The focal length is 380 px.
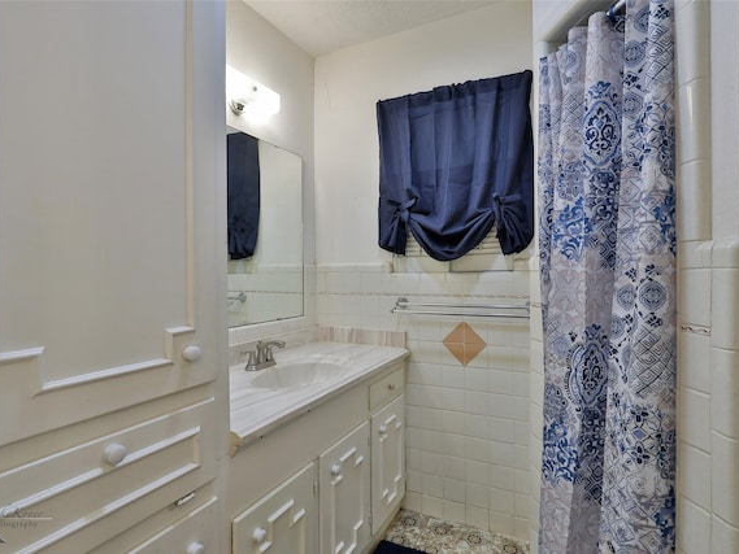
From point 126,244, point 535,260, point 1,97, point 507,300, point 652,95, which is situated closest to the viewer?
point 1,97

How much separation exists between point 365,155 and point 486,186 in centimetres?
71

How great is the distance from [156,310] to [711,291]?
1.13m

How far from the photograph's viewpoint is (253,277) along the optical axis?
1.89 metres

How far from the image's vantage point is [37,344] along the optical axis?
23.6 inches

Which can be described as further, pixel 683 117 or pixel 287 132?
pixel 287 132

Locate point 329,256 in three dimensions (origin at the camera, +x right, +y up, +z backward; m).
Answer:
(-0.24, 0.13, -2.30)

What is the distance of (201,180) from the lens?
34.7 inches

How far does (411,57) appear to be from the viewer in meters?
2.09

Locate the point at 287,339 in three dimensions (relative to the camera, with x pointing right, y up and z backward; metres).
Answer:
(-0.44, -0.34, -2.06)

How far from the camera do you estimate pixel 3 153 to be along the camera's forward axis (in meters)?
0.56

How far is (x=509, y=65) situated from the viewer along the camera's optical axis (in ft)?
6.23

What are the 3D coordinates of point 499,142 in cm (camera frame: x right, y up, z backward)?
(63, 66, -190)

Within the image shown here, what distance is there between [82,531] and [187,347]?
36cm

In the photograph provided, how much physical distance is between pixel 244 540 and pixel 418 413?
4.02ft

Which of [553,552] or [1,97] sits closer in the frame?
[1,97]

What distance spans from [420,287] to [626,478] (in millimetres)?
1276

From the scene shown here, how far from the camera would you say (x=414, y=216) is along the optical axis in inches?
80.1

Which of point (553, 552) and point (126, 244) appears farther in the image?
point (553, 552)

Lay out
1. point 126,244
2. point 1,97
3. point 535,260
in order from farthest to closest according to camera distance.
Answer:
point 535,260, point 126,244, point 1,97

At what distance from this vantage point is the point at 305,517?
1283 millimetres

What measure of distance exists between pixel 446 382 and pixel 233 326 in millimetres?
1114

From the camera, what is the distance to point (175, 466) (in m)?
0.82
